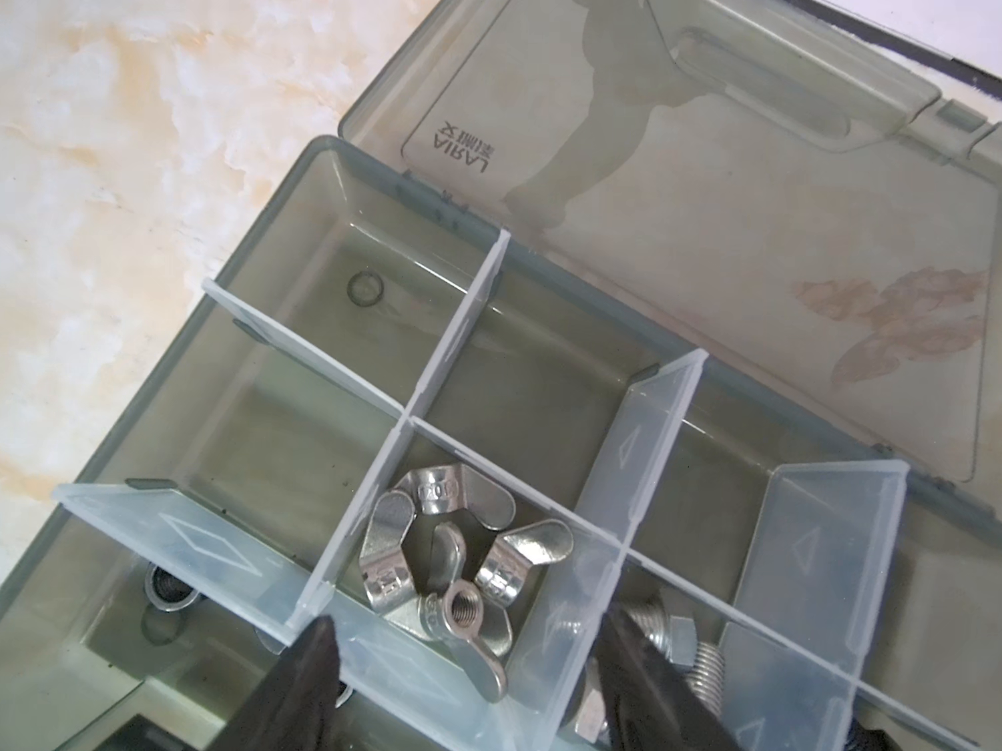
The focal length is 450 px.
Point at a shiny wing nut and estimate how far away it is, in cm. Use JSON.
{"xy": [447, 487], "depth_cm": 17.9}
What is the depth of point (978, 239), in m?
0.22
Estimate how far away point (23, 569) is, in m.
0.12
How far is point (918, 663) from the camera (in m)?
0.18
